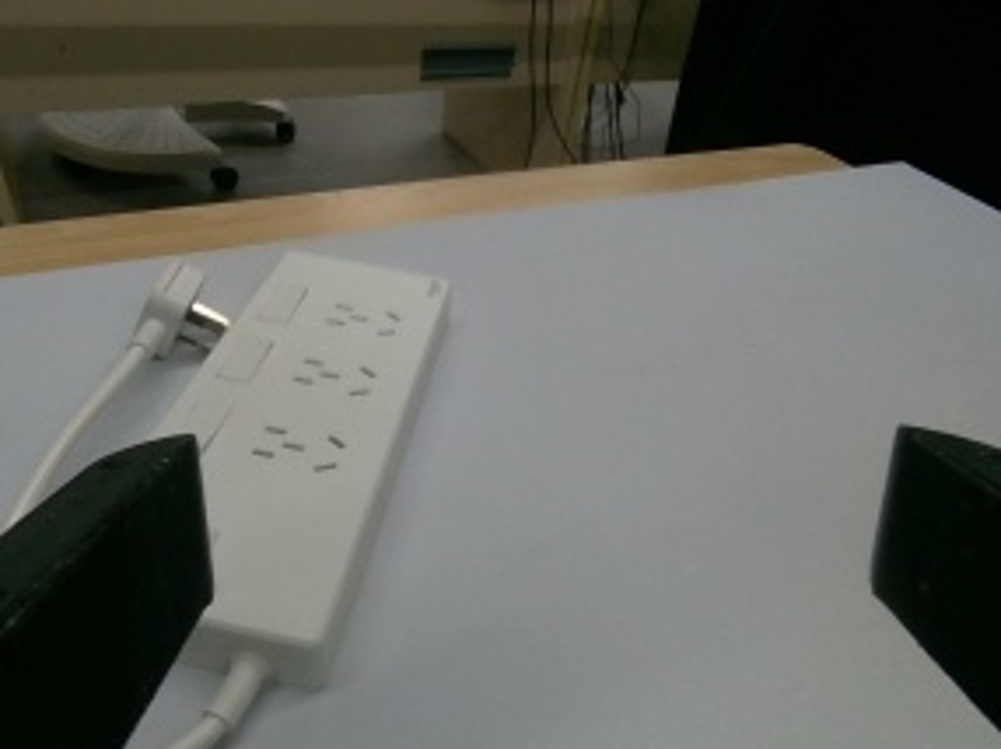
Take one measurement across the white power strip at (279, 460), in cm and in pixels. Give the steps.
True size: about 8.9 cm
Edges: (161, 421), (387, 496)
Size in the image = sqrt((387 - 161)^2 + (496 - 421)^2) = 238 px
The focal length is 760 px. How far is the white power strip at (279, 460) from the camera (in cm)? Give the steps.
Distance = focal length * true size / size in the image = 760 * 8.9 / 238 = 28.4 cm
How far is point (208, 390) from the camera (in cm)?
29.7
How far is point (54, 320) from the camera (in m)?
0.36
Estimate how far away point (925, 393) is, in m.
0.40
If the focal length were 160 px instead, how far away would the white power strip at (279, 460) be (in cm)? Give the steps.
Distance = focal length * true size / size in the image = 160 * 8.9 / 238 = 6.0 cm
